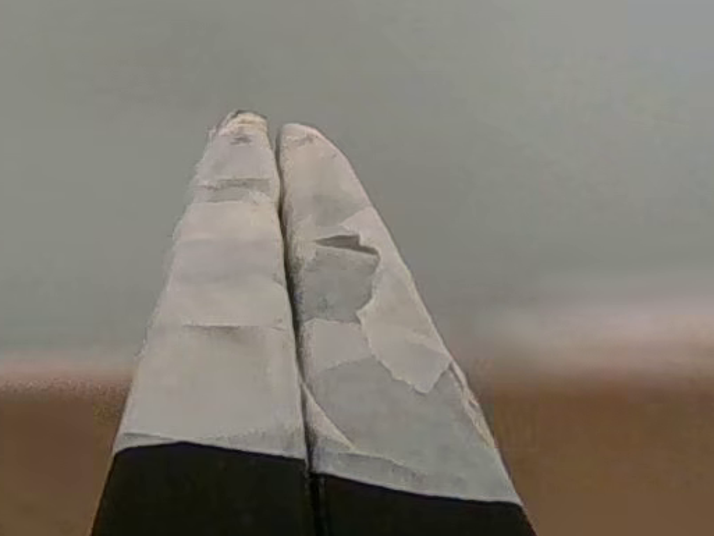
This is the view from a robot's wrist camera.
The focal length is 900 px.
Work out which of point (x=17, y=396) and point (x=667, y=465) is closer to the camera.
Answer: point (x=17, y=396)
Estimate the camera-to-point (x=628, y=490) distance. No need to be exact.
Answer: 971 millimetres
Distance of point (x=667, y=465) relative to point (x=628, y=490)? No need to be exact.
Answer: 54 millimetres
